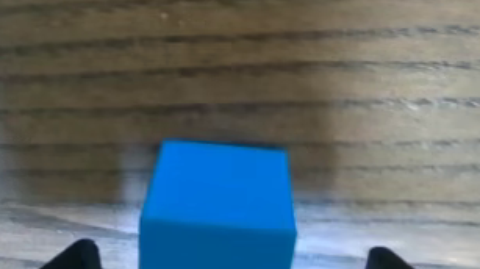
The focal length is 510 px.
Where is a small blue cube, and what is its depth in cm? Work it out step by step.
Location: (219, 229)
Edges: (141, 232), (292, 246)
Apparent size = sqrt((292 - 141)**2 + (246 - 232)**2) = 152 px
Real size ~ 2.4 cm
Depth = focal length * real size / apparent size = 510 * 2.4 / 152 = 8.1 cm
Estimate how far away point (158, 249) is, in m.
0.083
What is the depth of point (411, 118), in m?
0.102
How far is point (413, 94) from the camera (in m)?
0.100
